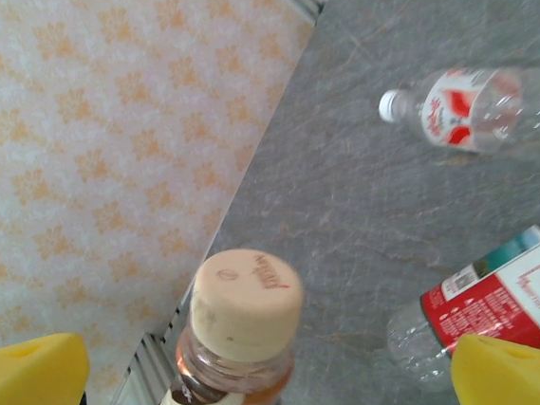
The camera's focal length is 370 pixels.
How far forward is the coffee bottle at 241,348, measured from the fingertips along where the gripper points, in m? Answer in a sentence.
Only counting the approach direction, the coffee bottle at 241,348 is forward of the fingertip plane by 0.009 m.
